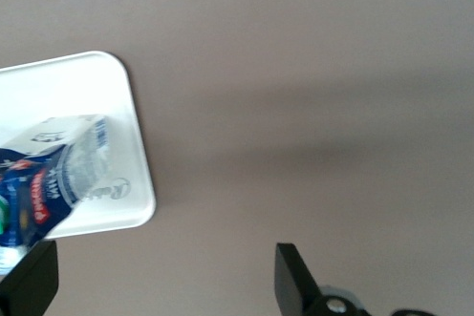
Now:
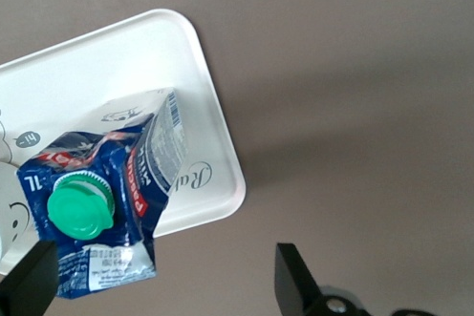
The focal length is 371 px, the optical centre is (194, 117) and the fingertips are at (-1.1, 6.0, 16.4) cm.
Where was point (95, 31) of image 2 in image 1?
[41, 61]
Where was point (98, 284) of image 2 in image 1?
out of view
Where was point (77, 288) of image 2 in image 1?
out of view
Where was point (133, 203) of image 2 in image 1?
[30, 215]
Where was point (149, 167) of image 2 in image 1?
[60, 184]
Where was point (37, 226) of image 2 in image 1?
out of view
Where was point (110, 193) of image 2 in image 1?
[6, 208]
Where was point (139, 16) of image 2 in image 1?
[79, 55]
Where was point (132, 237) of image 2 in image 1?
[16, 242]
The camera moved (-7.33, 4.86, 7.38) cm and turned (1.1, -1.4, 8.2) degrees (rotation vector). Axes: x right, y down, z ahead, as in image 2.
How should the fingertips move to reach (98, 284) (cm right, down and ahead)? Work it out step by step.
Match in image 1: out of view, so can't triangulate
Estimated depth ~ 19.0 cm
Right of the camera = (x - centre x) * depth / focal length = (98 - 194) * 19.0 / 371 = -4.9 cm
Down from the camera = (y - centre y) * depth / focal length = (284 - 117) * 19.0 / 371 = 8.6 cm
Offset = (right, down, depth) - fingertips = (-4.9, 8.6, 19.0) - (-1.1, 6.0, 16.4) = (-3.8, 2.6, 2.6) cm
Between the fingers? no
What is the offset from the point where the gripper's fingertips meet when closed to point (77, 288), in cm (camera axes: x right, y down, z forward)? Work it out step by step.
Match in image 1: out of view, so can't triangulate
Estimated depth ~ 19.3 cm
Right of the camera = (x - centre x) * depth / focal length = (77 - 194) * 19.3 / 371 = -6.1 cm
Down from the camera = (y - centre y) * depth / focal length = (288 - 117) * 19.3 / 371 = 8.9 cm
Offset = (right, down, depth) - fingertips = (-6.1, 8.9, 19.3) - (-1.1, 6.0, 16.4) = (-5.0, 2.9, 2.9) cm
Between the fingers? no
